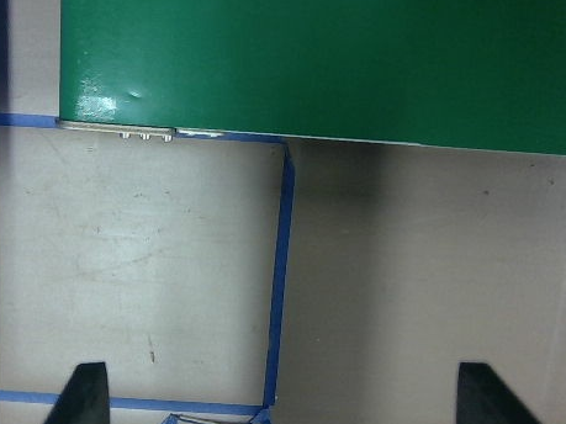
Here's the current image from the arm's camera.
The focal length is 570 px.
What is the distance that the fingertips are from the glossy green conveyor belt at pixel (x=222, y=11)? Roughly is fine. 27 cm from the fingertips.
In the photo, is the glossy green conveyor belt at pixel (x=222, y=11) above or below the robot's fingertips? In the photo, the glossy green conveyor belt at pixel (x=222, y=11) is above the robot's fingertips.
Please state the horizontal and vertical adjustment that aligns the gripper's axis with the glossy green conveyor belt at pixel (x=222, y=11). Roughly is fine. Move 3 cm left and 13 cm up.
